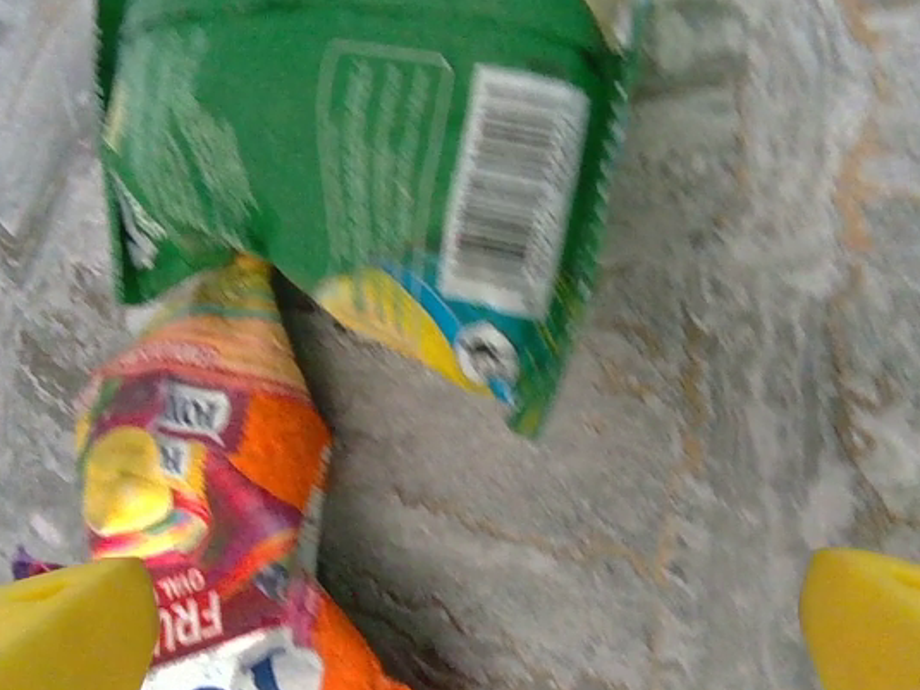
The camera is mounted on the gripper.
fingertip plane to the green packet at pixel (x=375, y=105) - 3.9 centimeters.
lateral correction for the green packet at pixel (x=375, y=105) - Left.
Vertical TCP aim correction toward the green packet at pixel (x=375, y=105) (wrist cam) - Up.
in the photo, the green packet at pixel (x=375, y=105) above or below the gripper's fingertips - Above.
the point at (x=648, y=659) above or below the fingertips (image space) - Below.
